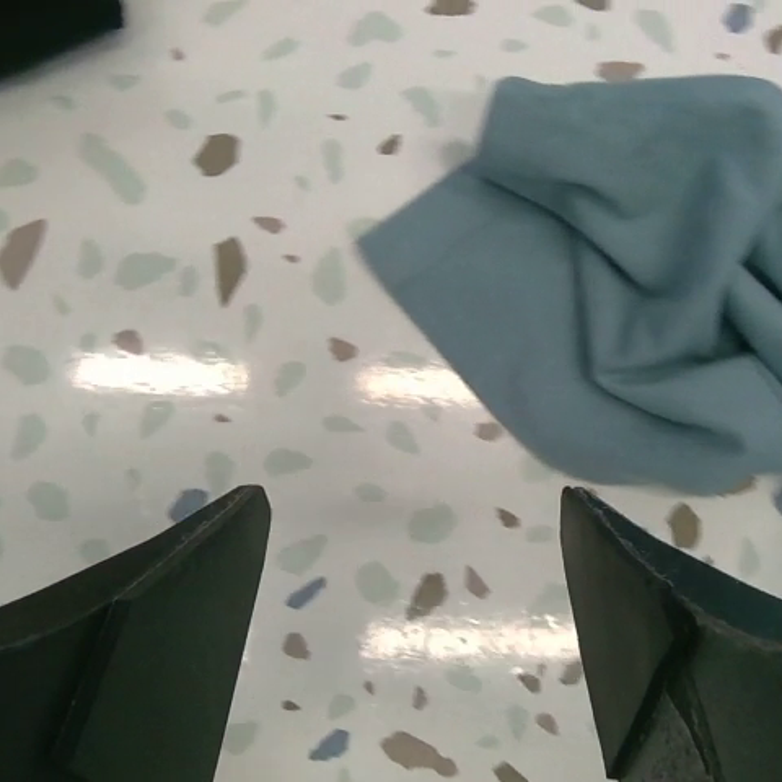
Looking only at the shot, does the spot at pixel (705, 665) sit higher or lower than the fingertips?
The spot at pixel (705, 665) is lower in the shot.
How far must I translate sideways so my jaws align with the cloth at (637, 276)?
Something like 3.3 inches right.
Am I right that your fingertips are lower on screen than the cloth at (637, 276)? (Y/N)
Y.
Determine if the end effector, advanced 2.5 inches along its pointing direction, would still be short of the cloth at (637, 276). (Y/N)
Y.
